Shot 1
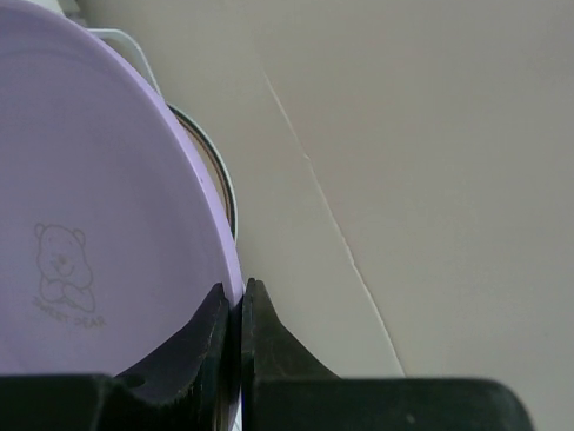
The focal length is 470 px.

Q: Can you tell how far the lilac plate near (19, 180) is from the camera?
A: About 18.2 cm
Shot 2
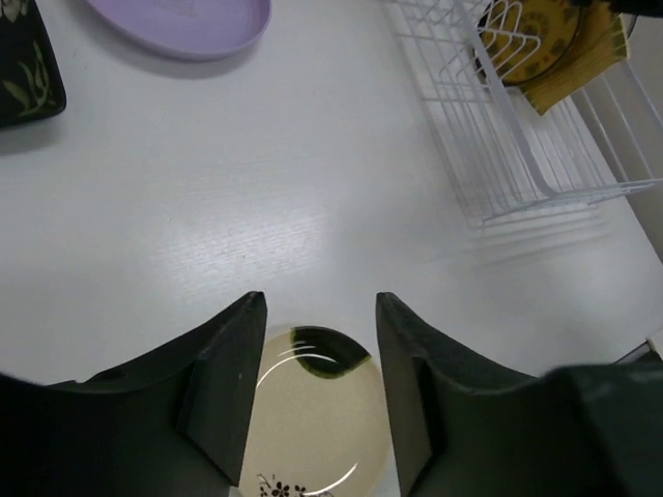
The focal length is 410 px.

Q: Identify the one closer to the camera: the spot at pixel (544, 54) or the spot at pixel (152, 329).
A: The spot at pixel (152, 329)
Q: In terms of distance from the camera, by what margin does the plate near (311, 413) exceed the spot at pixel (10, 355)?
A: About 6.6 cm
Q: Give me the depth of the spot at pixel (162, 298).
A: About 32.6 cm
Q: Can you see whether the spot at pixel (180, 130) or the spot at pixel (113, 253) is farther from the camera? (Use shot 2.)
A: The spot at pixel (180, 130)
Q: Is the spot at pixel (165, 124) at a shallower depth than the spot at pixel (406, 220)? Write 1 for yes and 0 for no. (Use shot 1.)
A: 1
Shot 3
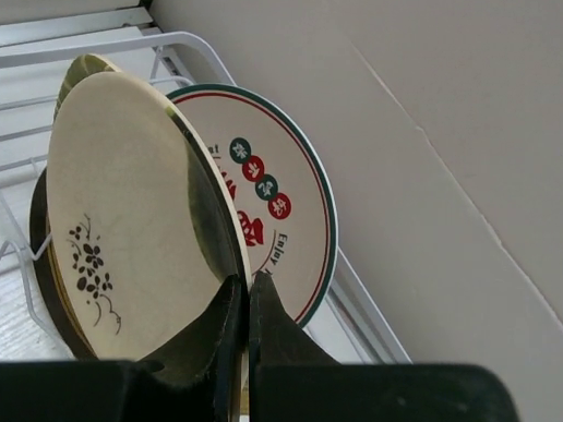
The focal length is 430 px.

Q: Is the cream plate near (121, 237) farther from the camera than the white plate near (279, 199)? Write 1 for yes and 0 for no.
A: 0
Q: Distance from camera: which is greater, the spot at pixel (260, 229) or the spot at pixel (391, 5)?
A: The spot at pixel (391, 5)
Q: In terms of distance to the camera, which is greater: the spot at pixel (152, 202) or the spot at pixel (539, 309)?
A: The spot at pixel (539, 309)
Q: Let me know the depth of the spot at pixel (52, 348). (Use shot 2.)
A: About 28.5 cm
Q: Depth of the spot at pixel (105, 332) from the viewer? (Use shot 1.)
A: About 18.2 cm
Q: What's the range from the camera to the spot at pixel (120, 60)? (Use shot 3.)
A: About 43.2 cm
